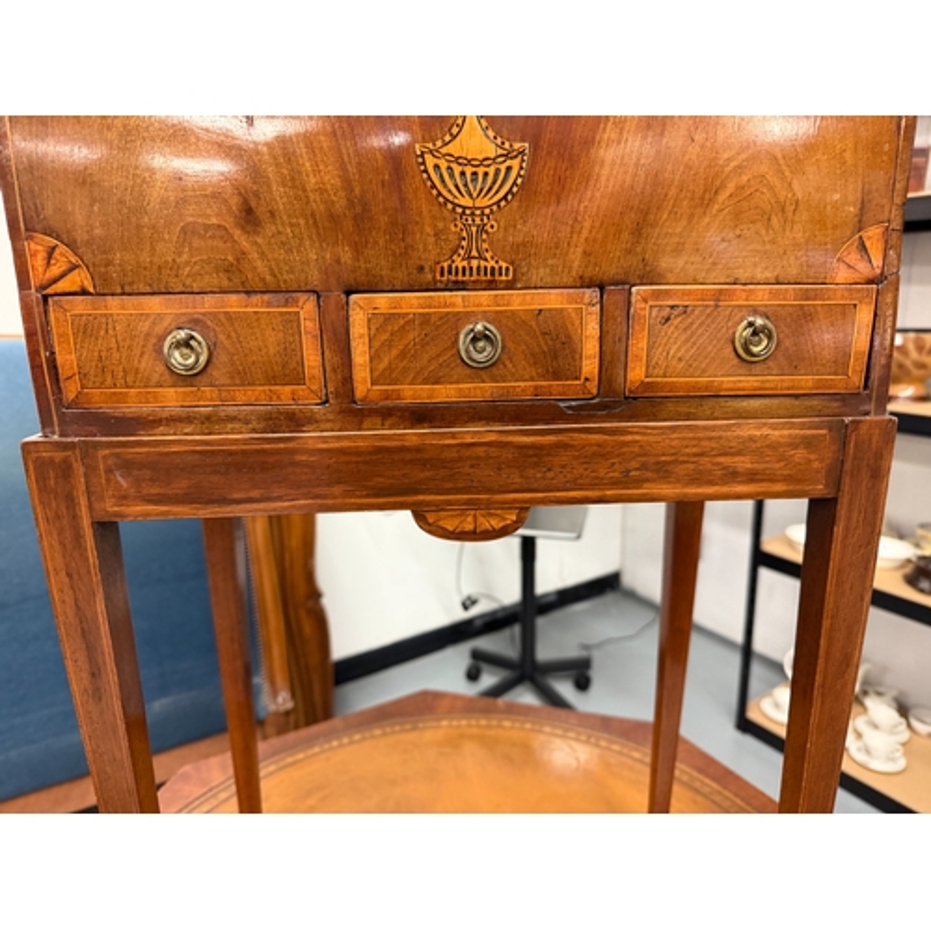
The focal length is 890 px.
camera to the drawer at (183, 341) longer than camera to pixel (26, 702)? Return JSON.
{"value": false}
In terms of distance to the camera, which is greater: the tapered leg at (835, 615) or the tooled leather inset at (481, 730)? Return JSON.
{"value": "tooled leather inset"}
Pixel (272, 634) is further than pixel (544, 263) by how much? (in mm) Roughly is fine. Return JSON.
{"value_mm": 564}
